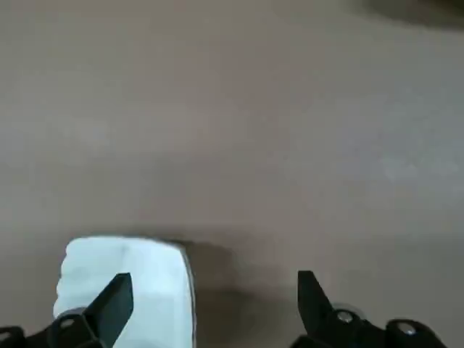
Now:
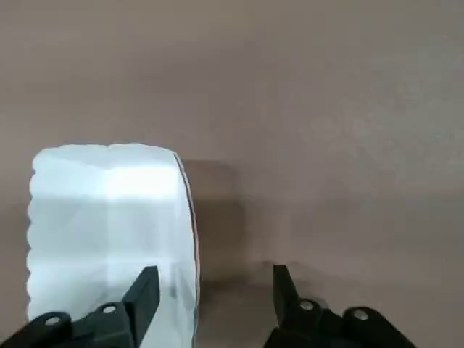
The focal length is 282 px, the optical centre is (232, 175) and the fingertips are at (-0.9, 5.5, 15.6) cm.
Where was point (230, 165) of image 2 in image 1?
[231, 248]
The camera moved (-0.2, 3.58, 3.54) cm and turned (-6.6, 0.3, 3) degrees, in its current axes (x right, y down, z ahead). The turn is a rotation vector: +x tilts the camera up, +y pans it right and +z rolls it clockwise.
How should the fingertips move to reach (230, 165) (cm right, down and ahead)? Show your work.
In image 1: (231, 248)
Lens distortion: small
With the camera's turn undone = (231, 248) rotated by (6.6, -0.3, -3) degrees = (232, 214)
Shift in y = 214 - 165 = 49 px
Pixels from centre = 214 - 175 = 39 px
Depth = (focal length * move down - pixels from centre * move ahead) / shift = (282 * 3.58 - 39 * 3.54) / 49 = (1009.56 - 138.06) / 49 = 871.5 / 49 = 17.8 cm
Right of the camera = (x - centre x) * depth / focal length = (230 - 232) * 17.8 / 282 = -0.1 cm
Down from the camera = (y - centre y) * depth / focal length = (165 - 175) * 17.8 / 282 = -0.6 cm
Offset = (right, down, depth) - fingertips = (-0.1, -0.6, 17.8) - (-0.9, 5.5, 15.6) = (0.8, -6.1, 2.2) cm
Is that point where the fingertips would close? no
